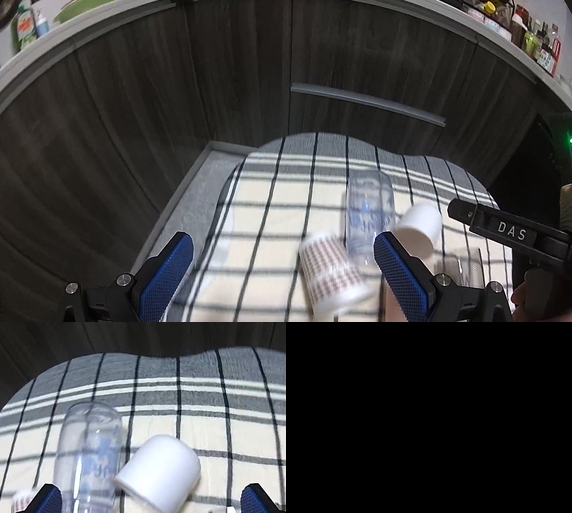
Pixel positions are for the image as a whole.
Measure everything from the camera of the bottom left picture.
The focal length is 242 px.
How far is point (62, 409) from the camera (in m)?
0.348
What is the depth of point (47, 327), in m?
0.728
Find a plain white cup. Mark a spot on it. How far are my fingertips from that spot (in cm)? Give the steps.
Where the fingertips would meet: pixel (152, 486), depth ≈ 12.9 cm
Plain white cup: pixel (159, 472), depth ≈ 20.2 cm
Ahead = object depth - fingertip depth = 20.2 - 12.9 = 7.3 cm
Right of the fingertips ≈ 0.6 cm
Down from the fingertips ≈ 0.8 cm
Distance = √(ahead² + right² + down²) = √(7.3² + 0.6² + 0.8²) = 7.4 cm
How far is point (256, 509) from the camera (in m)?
0.094
